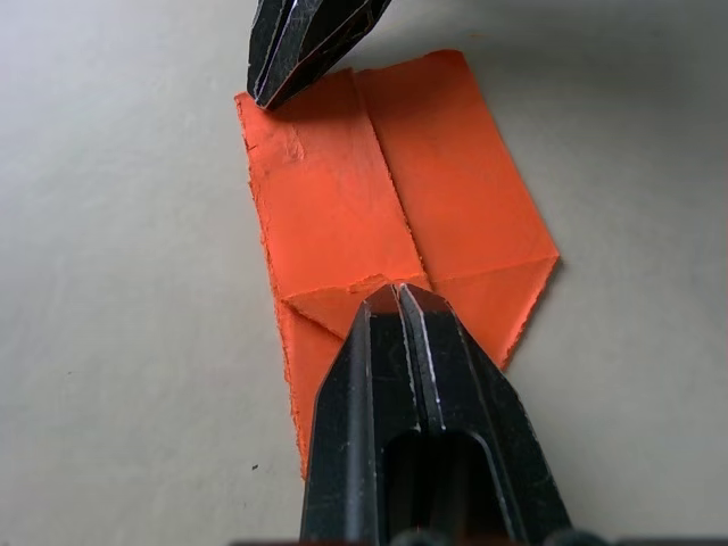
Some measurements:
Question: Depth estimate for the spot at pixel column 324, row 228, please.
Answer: Roughly 11.6 centimetres from the viewpoint.

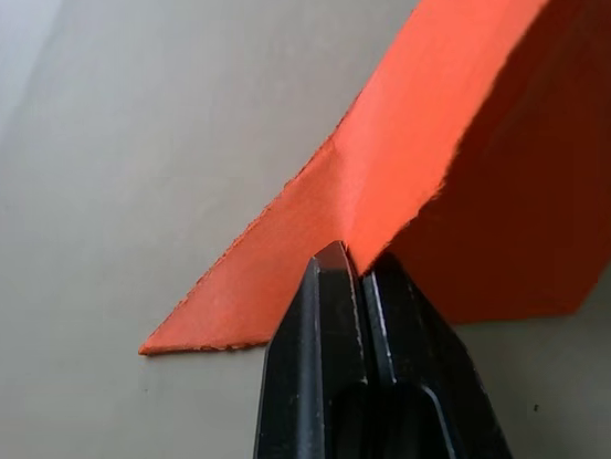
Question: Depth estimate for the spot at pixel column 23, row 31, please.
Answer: Roughly 17.1 centimetres from the viewpoint.

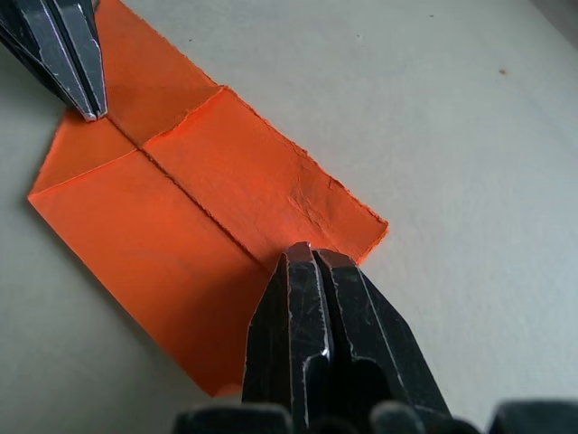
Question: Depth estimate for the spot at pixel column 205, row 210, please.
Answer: Roughly 11.0 centimetres from the viewpoint.

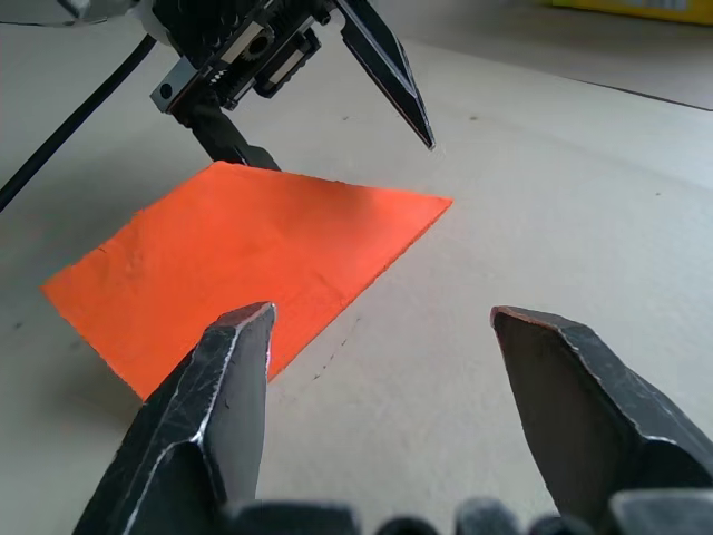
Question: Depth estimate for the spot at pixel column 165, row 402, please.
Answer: Roughly 6.4 centimetres from the viewpoint.

